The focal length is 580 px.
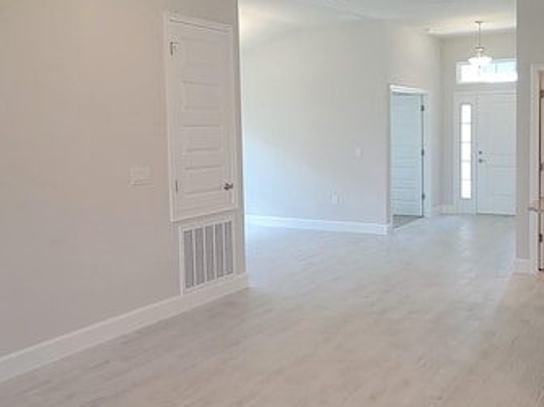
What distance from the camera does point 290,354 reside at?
3785 mm

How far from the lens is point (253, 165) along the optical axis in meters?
8.84

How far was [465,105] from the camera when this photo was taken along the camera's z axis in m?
9.10

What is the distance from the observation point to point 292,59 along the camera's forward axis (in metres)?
8.26

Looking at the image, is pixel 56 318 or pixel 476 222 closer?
pixel 56 318

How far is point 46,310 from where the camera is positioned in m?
3.84

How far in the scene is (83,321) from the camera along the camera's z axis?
13.3 feet

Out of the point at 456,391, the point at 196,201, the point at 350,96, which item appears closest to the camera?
the point at 456,391

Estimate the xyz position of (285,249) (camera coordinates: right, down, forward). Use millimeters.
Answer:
(182, 550, 7036)

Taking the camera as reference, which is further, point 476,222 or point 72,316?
point 476,222

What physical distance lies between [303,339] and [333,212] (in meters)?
4.31

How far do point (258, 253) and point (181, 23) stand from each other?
3.12 m

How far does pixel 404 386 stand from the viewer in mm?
3220

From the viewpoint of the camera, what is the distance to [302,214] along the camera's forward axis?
8.52 metres

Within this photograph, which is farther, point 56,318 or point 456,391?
point 56,318

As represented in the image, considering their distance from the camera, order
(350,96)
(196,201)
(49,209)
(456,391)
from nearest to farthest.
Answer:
(456,391) → (49,209) → (196,201) → (350,96)

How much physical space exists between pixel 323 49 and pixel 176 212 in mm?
4270

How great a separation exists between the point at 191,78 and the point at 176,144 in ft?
1.79

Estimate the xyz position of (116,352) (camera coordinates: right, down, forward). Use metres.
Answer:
(-0.99, 0.96, 3.97)

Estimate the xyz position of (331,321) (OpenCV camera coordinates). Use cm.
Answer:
(45, 88, 437)

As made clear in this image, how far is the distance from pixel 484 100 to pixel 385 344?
624 centimetres

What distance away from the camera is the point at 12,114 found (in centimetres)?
356

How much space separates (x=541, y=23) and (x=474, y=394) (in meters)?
3.61
